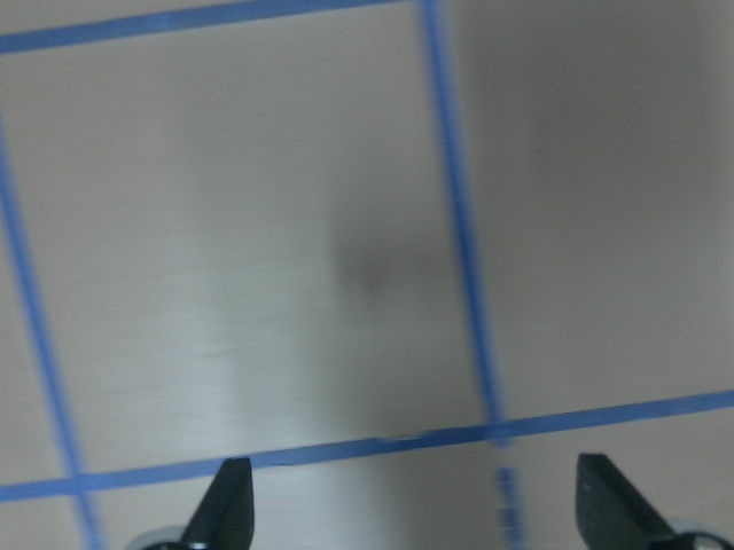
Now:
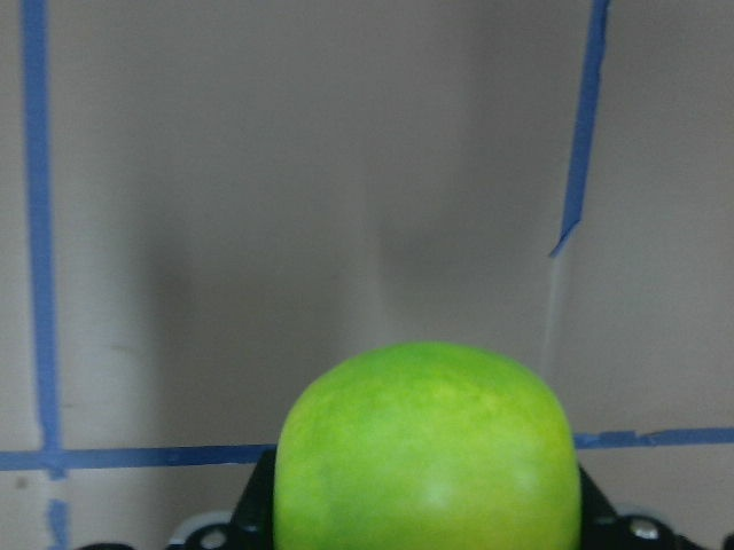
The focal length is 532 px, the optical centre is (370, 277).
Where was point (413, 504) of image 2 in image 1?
out of view
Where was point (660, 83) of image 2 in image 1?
out of view
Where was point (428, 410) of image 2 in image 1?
out of view
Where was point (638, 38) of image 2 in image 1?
out of view
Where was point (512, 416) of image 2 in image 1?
out of view
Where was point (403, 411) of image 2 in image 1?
out of view
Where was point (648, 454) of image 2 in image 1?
out of view
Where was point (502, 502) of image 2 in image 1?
out of view
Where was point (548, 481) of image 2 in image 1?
out of view
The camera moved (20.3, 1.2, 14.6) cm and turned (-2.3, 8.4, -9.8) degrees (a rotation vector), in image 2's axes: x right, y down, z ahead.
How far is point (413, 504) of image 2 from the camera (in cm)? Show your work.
In image 1: out of view, so can't triangulate
Estimated depth ≈ 12.5 cm
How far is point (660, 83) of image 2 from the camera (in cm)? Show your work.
In image 1: out of view, so can't triangulate
Estimated depth ≈ 25.4 cm
